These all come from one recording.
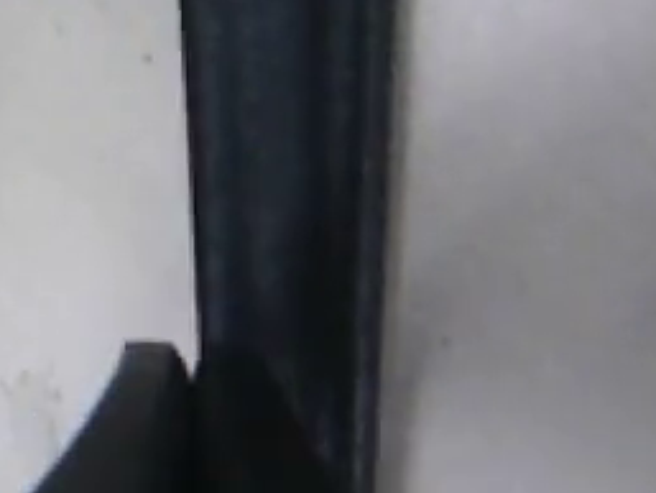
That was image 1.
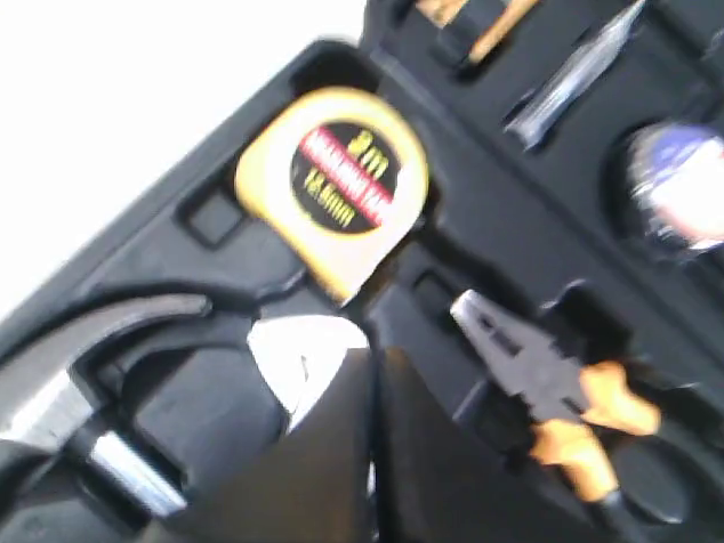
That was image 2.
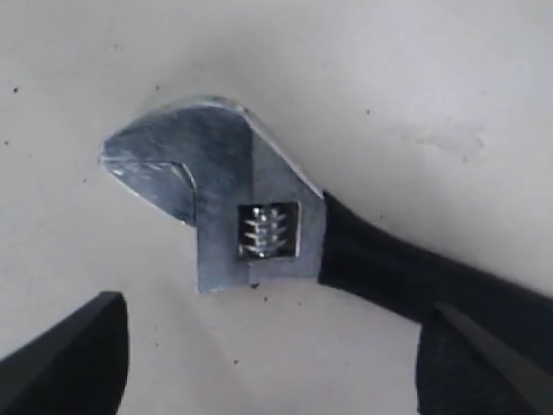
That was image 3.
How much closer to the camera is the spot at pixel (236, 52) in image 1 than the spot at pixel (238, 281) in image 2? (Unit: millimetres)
46 mm.
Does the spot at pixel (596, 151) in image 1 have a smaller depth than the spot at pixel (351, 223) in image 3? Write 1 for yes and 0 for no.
1
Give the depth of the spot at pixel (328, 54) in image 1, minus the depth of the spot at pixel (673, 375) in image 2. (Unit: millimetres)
-90 mm.
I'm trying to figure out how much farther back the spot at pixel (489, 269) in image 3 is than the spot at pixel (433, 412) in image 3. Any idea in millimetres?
52 mm.
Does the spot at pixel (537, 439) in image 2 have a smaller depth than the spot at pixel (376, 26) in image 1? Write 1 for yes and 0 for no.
0
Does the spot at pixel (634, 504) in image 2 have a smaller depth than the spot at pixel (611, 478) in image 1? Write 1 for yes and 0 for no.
0
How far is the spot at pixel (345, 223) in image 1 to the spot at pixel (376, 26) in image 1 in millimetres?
21 mm.
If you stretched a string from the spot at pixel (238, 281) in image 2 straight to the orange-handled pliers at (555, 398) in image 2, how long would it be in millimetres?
126 mm.
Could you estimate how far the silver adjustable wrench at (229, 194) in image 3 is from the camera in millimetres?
142 mm.
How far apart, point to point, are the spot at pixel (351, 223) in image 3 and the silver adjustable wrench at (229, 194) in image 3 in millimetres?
36 mm.
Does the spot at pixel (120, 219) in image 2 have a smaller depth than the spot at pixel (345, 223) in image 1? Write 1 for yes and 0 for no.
0
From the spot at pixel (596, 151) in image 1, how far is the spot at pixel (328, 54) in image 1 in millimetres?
29 mm.
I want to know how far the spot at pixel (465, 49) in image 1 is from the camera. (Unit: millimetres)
135 mm.
